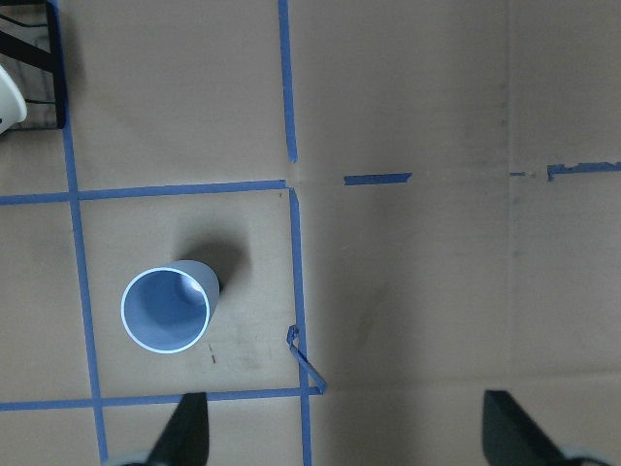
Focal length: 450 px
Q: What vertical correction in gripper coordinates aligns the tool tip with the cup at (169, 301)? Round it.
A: You'd move 0.05 meters down.
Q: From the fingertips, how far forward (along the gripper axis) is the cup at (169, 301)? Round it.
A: It's 0.32 meters.
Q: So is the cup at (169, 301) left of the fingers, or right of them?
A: I'm going with left.
